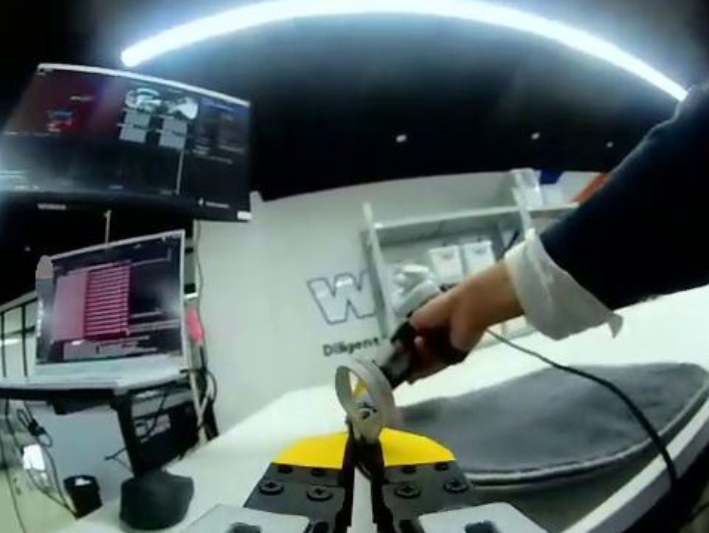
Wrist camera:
* **the dark grey towel at column 555, row 420 to the white table at column 251, row 465 straight line (centimeters):** 34
* **the dark grey towel at column 555, row 420 observed depth (centimeters):** 22
* **camera proximity the surface at column 570, row 449 vs the white table at column 251, row 465:** surface at column 570, row 449
* **the surface at column 479, row 199 distance from lens (centimeters):** 346
